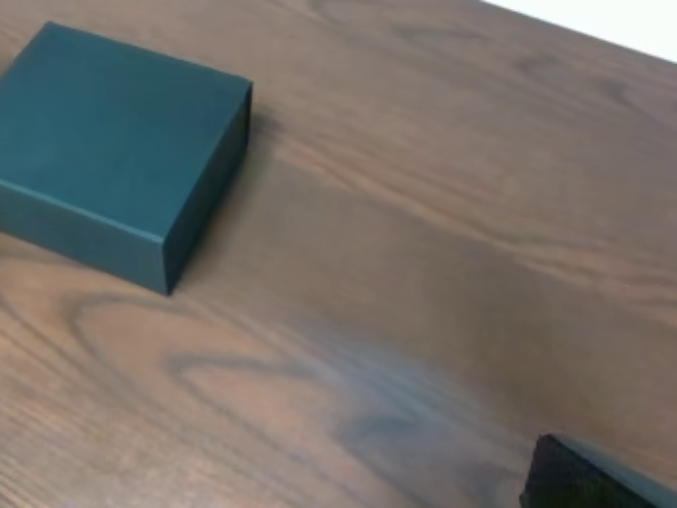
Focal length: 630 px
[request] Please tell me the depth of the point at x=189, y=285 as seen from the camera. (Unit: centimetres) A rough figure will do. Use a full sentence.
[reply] From the viewpoint of this photo, the point at x=189, y=285 is 50 cm away.
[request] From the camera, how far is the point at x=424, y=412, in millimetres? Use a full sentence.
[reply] The range from the camera to the point at x=424, y=412 is 484 mm.
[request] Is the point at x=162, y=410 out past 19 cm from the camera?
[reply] Yes.
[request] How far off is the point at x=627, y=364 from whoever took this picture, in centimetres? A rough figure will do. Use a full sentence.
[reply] Along the camera's viewing axis, the point at x=627, y=364 is 54 cm out.
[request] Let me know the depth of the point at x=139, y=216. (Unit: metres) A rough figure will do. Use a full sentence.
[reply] Seen from the camera, the point at x=139, y=216 lies at a depth of 0.43 m.
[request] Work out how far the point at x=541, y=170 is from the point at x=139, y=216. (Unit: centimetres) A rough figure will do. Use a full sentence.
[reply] A string stretched from the point at x=541, y=170 to the point at x=139, y=216 would measure 40 cm.
